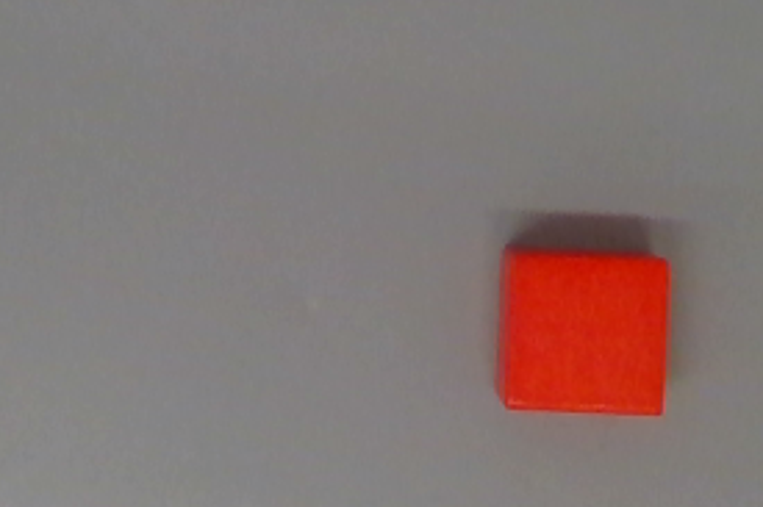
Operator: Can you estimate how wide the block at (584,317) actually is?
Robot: roughly 4.6 cm
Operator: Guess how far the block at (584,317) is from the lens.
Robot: roughly 47.0 cm
